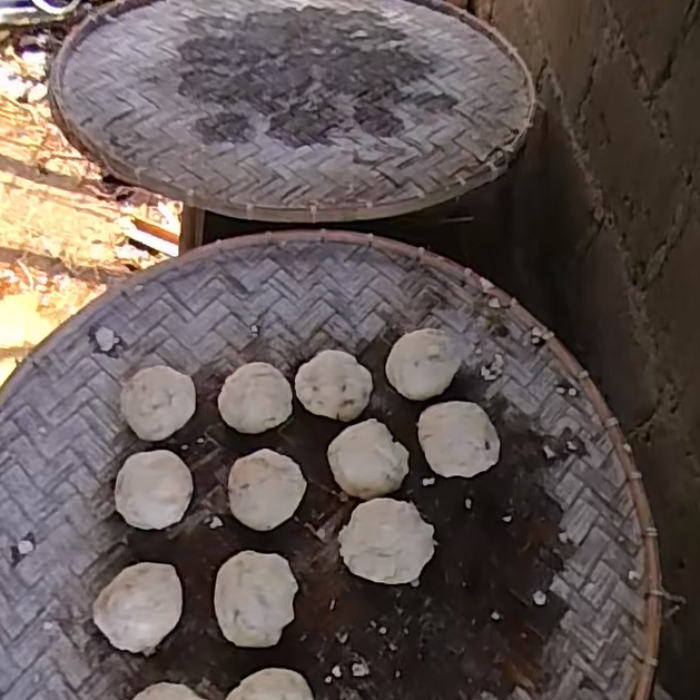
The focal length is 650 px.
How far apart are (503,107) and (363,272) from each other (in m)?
0.40

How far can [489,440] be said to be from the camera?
26.75 inches

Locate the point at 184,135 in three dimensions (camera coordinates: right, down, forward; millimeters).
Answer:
(-225, -291, 915)

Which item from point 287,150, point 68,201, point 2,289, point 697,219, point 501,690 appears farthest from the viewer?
point 68,201

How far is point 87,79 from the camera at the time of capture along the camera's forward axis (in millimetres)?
1006

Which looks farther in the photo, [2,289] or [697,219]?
[2,289]

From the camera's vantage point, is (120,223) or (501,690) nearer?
(501,690)

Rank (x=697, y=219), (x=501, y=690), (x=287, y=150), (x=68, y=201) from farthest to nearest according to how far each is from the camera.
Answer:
(x=68, y=201) → (x=287, y=150) → (x=697, y=219) → (x=501, y=690)

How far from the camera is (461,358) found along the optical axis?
0.76m

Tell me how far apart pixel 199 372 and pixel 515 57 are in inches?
30.65

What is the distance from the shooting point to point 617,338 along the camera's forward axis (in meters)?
0.93

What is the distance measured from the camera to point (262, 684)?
0.55 metres

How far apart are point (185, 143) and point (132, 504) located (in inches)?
19.75

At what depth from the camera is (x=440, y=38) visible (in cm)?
112.6

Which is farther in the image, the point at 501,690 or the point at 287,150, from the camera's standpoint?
the point at 287,150

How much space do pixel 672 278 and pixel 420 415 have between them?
1.177 ft

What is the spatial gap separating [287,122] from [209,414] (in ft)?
1.48

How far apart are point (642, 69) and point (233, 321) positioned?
1.934 ft

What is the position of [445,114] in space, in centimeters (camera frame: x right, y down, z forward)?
(14.4, -35.0, 98.6)

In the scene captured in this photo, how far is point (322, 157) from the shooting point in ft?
2.99

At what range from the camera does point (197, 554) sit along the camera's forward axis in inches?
25.38

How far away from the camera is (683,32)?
72.9 cm

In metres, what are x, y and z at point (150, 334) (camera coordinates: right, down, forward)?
(-0.233, -0.016, 0.774)
